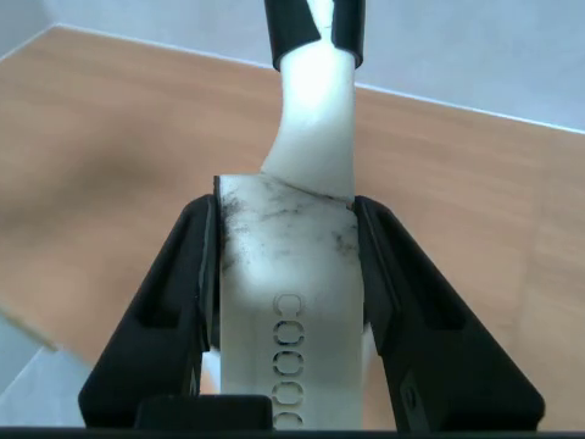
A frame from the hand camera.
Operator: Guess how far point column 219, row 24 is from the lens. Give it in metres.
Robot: Around 0.773 metres.
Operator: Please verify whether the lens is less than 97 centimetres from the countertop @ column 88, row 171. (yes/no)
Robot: yes
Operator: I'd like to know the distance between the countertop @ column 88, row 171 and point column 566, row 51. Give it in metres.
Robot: It comes to 0.735 metres.
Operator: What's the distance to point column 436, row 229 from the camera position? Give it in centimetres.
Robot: Maybe 54.9 centimetres.
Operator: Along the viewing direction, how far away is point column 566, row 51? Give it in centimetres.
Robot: It's roughly 55.6 centimetres from the lens.
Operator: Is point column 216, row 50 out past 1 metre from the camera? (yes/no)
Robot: no
